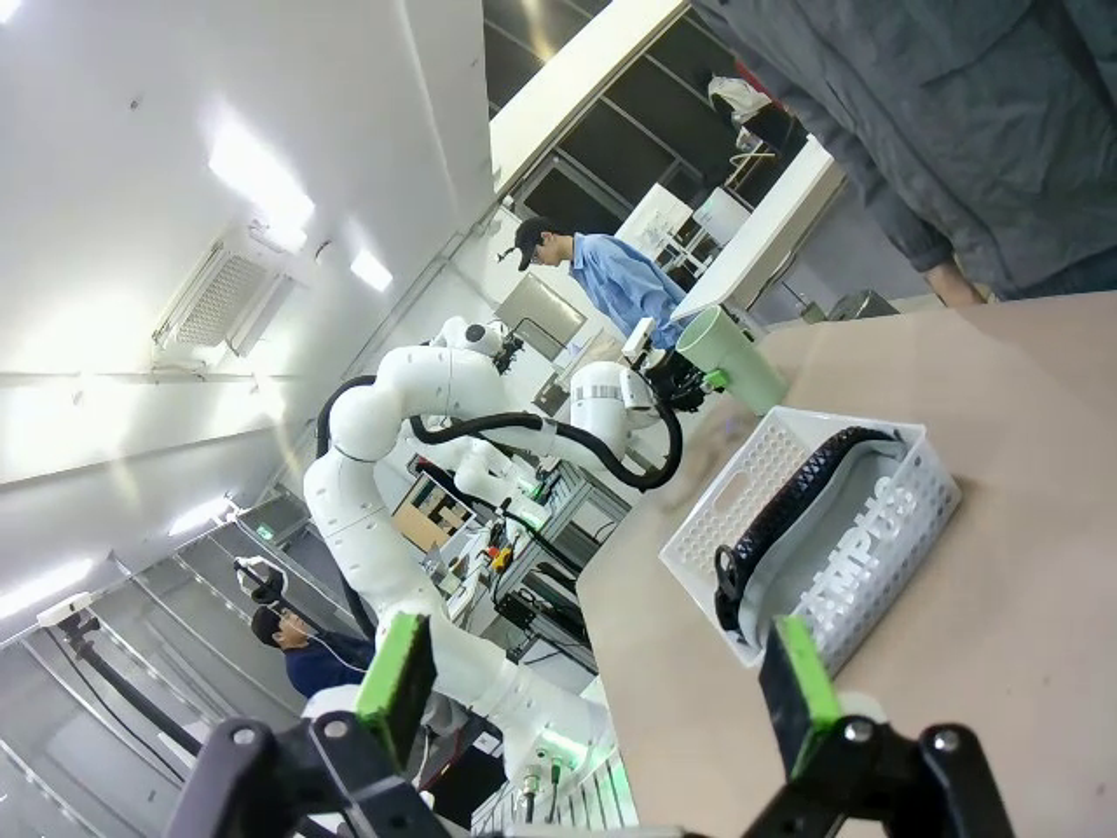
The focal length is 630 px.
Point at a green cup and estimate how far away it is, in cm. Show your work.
Location: (716, 344)
Endpoints: (691, 323), (782, 397)
Apparent size = √((782 - 691)² + (397 - 323)²) = 117 px
Real size ≈ 16.9 cm
Distance = focal length · real size / apparent size = 630 · 16.9 / 117 = 91.0 cm
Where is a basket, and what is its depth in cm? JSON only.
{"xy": [870, 557], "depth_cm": 41.3}
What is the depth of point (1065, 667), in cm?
24.5
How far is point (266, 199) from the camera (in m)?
2.47
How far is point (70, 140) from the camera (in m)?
1.27
